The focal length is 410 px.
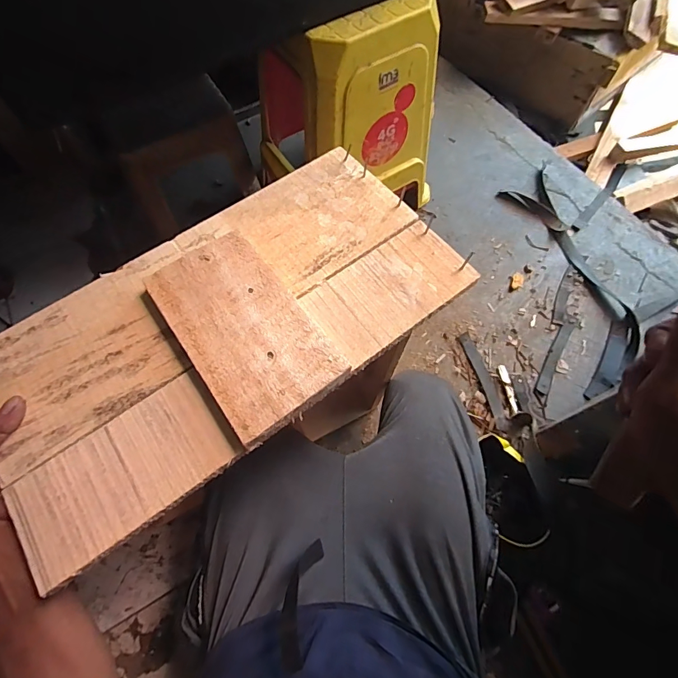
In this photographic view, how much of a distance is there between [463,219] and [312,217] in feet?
2.335

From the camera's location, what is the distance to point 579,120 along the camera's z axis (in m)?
1.315

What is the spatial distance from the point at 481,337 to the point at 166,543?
75.9 centimetres

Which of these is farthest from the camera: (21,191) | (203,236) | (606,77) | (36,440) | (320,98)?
(606,77)

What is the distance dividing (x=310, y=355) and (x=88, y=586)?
0.678 meters

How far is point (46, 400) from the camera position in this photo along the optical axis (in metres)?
0.370

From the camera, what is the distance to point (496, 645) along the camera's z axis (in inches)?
21.60

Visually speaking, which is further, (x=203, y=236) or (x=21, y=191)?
(x=21, y=191)

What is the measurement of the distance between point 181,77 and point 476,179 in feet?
2.564

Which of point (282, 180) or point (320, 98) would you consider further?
point (320, 98)

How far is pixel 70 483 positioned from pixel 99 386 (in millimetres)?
86

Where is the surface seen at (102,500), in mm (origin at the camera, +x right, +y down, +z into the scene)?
(-201, 135, 342)

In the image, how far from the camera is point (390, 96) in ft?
2.471

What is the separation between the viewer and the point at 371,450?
2.019 feet

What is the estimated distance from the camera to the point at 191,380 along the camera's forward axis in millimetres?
387

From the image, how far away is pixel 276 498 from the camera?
1.957 ft

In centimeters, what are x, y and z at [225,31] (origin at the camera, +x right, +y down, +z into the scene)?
(-23.1, -62.1, 76.3)

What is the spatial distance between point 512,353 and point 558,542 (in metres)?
0.358

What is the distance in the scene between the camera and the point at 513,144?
1156 mm

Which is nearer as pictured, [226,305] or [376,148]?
[226,305]

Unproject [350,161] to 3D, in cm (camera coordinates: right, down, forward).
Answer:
(1.3, -22.7, 50.2)

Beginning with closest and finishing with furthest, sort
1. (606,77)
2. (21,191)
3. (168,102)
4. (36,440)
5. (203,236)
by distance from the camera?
(36,440) < (203,236) < (168,102) < (21,191) < (606,77)

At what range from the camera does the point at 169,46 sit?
0.721 metres
